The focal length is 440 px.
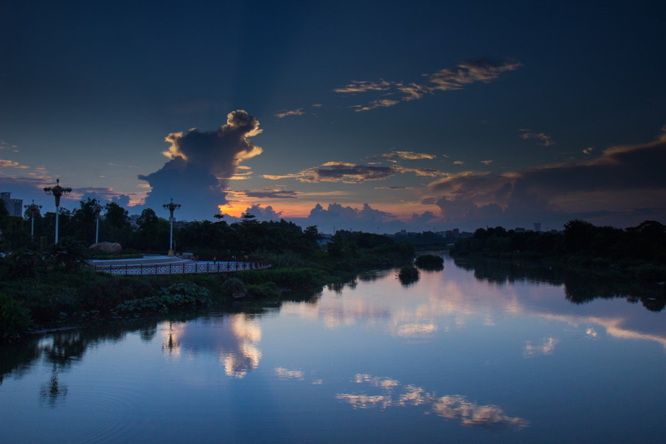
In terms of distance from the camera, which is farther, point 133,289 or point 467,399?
point 133,289

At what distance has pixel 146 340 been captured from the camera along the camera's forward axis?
17.5 meters

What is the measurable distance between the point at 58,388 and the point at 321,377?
24.0ft

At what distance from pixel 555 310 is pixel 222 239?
111ft

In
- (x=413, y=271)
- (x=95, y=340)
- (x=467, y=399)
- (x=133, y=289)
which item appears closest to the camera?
(x=467, y=399)

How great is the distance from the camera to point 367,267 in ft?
214

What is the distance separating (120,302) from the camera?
22219 millimetres

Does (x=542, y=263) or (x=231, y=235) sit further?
(x=542, y=263)

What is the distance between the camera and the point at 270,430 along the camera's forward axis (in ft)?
31.7

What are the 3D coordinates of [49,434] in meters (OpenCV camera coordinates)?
(-6.02, 4.51, 9.30)

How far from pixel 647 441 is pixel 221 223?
46.6 meters

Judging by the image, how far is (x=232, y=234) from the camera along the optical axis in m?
49.1

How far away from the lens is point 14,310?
16500 millimetres

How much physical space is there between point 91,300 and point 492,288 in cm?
3211

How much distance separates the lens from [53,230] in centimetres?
5488

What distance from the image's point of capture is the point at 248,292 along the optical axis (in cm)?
2942

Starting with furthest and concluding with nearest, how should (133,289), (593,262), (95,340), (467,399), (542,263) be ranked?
(542,263) > (593,262) > (133,289) > (95,340) > (467,399)

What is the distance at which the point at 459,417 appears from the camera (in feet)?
34.6

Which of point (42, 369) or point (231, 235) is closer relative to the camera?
point (42, 369)

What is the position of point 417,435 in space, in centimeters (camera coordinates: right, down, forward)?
(184, 467, 958)

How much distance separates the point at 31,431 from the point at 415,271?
42399mm

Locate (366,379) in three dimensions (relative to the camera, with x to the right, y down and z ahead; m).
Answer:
(1.00, 4.77, 13.30)

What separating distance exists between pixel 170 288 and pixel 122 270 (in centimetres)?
442
